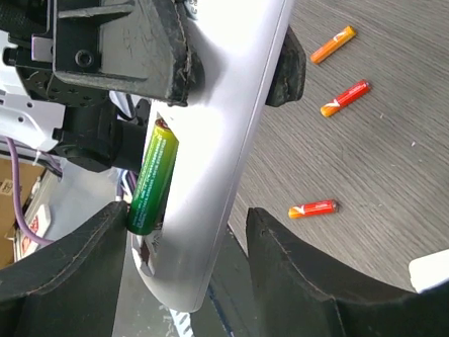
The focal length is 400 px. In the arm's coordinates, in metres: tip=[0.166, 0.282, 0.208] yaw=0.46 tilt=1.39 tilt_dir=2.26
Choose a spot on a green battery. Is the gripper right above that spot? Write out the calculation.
Green battery: at (157, 169)
Where the gripper would land: (413, 264)
Offset right in the picture ~ 0.016 m (measured in the arm's xy plane; from this camera angle, the point appears left of the landing spot)
Offset up in the picture ~ 0.005 m
Picture right, in the arm's axes = (cos(yaw), sin(yaw)) = (cos(0.46), sin(0.46)) = (0.896, 0.444)
Picture up, in the arm's axes = (-sin(yaw), cos(yaw)) = (-0.444, 0.896)
Move = offset right * picture right + offset up * picture up = 0.016 * (0.896, 0.444) + 0.005 * (-0.444, 0.896) = (0.012, 0.012) m
New position = tip + move = (0.166, 0.282) + (0.012, 0.012) = (0.178, 0.294) m
Distance to move = sqrt(0.012**2 + 0.012**2) = 0.017 m
Lined up (within 0.02 m)? 0.017 < 0.02, so yes
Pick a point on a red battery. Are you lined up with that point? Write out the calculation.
Red battery: at (328, 206)
Where the gripper would land: (413, 264)
Offset right in the picture ~ -0.053 m
Offset up in the picture ~ 0.051 m
Picture right, in the arm's axes = (cos(yaw), sin(yaw)) = (cos(0.46), sin(0.46)) = (0.896, 0.444)
Picture up, in the arm's axes = (-sin(yaw), cos(yaw)) = (-0.444, 0.896)
Move = offset right * picture right + offset up * picture up = -0.053 * (0.896, 0.444) + 0.051 * (-0.444, 0.896) = (-0.070, 0.022) m
New position = tip + move = (0.166, 0.282) + (-0.070, 0.022) = (0.096, 0.304) m
Distance to move = sqrt((-0.070)**2 + 0.022**2) = 0.073 m
Lined up (within 0.02 m)? 0.073 >= 0.02, so no
